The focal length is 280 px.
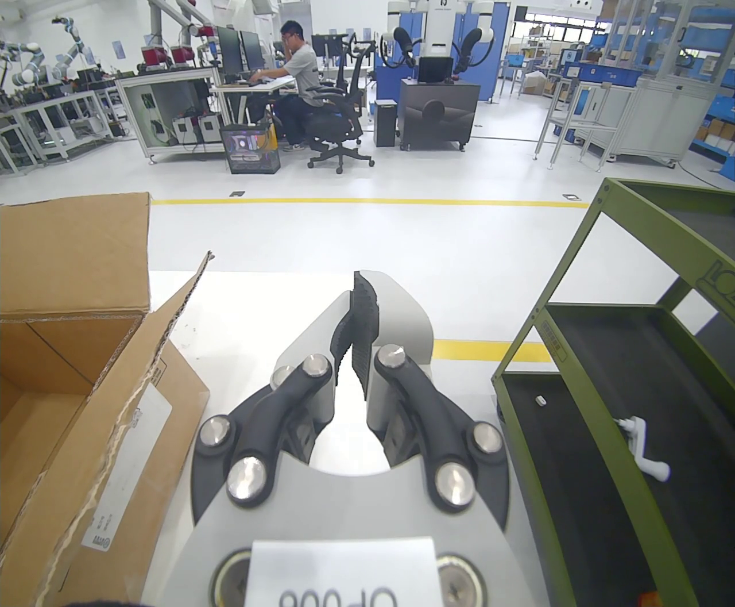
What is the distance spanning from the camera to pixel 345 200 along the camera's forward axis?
2.212 m

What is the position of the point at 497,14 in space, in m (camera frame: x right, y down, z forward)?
(2.227, -4.281, 3.779)

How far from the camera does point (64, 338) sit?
0.289 meters

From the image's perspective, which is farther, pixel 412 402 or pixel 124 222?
pixel 124 222

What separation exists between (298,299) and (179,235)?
1.830 m

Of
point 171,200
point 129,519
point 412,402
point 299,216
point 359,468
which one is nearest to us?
point 412,402

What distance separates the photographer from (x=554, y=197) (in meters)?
2.169

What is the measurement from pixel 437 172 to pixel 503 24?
3618 millimetres

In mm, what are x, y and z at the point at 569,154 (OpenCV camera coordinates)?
(2493, -1616, 2955)

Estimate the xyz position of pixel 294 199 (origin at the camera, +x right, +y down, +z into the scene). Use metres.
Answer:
(-0.488, -0.781, 2.254)

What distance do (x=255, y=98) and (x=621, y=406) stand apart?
3346 mm

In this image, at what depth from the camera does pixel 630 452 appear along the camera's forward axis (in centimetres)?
41.1

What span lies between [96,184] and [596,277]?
4252mm

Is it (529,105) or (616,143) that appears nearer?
(616,143)

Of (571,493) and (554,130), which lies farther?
(554,130)

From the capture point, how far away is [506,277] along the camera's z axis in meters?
1.465

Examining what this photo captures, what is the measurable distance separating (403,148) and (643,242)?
3.025 m

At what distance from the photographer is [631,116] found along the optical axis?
239.4cm

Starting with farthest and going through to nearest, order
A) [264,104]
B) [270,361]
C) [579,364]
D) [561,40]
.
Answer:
[561,40] > [264,104] > [579,364] > [270,361]

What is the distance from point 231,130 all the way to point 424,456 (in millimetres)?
3149

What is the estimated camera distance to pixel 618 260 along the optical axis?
1542 millimetres

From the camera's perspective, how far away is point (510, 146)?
3.132m

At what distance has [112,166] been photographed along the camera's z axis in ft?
9.989
